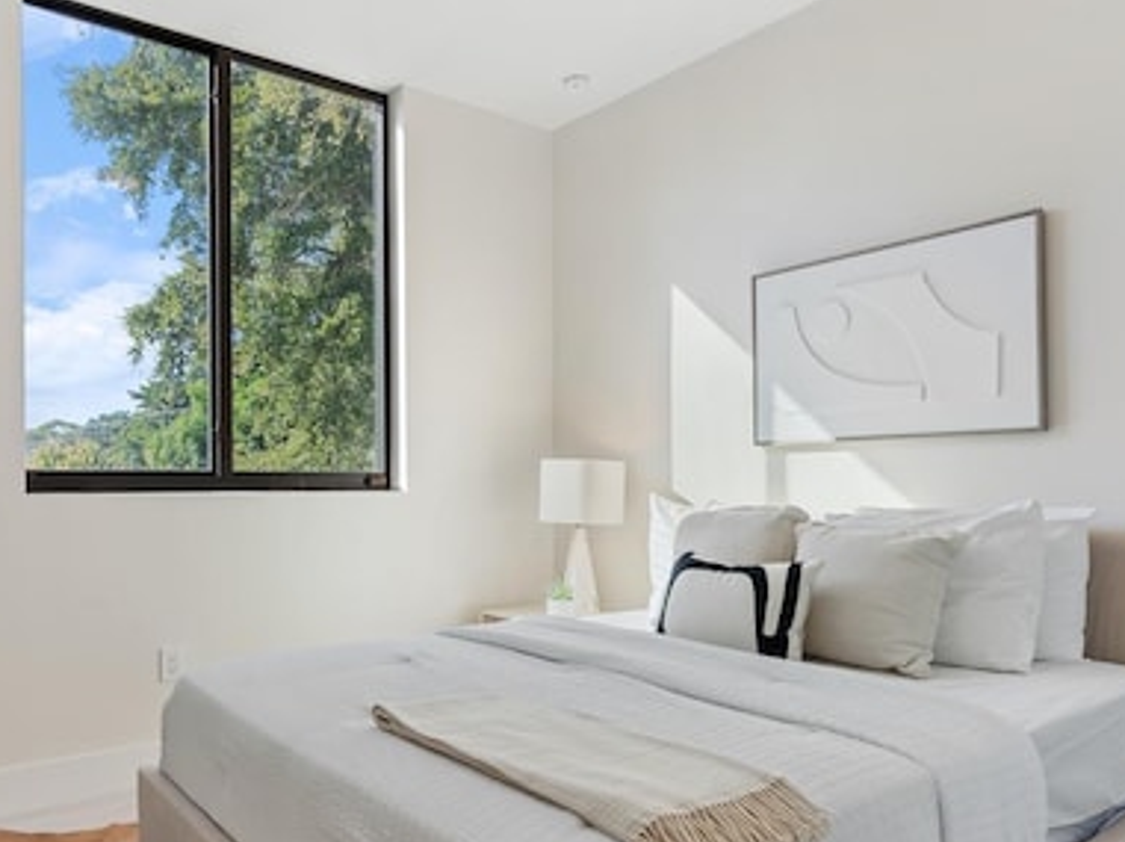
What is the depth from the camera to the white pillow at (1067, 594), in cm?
227.7
